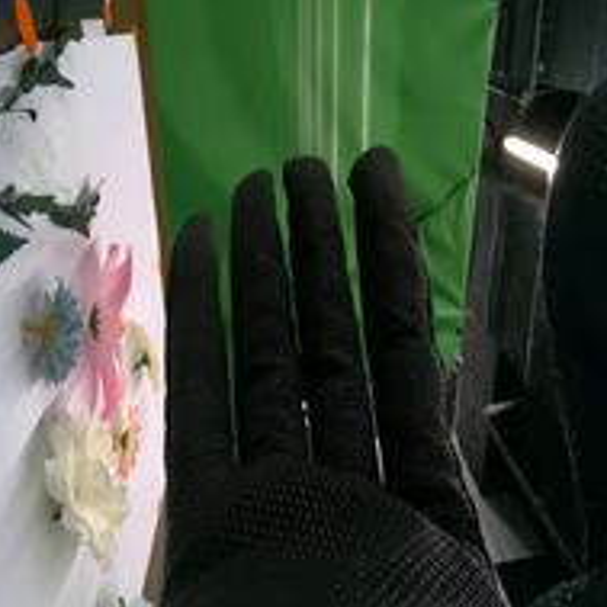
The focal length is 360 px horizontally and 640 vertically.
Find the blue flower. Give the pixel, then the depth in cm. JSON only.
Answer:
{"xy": [56, 332], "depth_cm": 22.4}

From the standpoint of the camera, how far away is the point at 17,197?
20.6 centimetres

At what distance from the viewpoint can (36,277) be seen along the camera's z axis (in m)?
0.220

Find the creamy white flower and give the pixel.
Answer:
(88, 480)

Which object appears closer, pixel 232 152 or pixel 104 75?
pixel 104 75

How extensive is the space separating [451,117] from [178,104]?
1.082 meters

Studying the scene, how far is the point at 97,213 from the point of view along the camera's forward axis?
298 millimetres

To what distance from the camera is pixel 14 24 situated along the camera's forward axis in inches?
8.30

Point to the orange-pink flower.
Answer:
[130, 441]

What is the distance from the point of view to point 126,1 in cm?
38.8

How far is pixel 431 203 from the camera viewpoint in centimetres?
154.1

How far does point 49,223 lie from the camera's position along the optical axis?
233 mm

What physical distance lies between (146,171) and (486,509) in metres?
3.387

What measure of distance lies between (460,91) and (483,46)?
13.1 centimetres

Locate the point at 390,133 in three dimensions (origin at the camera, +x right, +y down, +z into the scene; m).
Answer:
(0.350, -0.387, 1.461)

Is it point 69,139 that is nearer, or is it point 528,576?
point 69,139

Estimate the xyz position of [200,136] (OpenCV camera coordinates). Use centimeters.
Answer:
(-38.6, -35.3, 136.0)

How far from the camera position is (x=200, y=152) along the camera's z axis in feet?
4.497

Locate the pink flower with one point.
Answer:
[104, 329]

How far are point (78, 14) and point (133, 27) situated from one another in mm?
130

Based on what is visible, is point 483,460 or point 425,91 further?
point 483,460
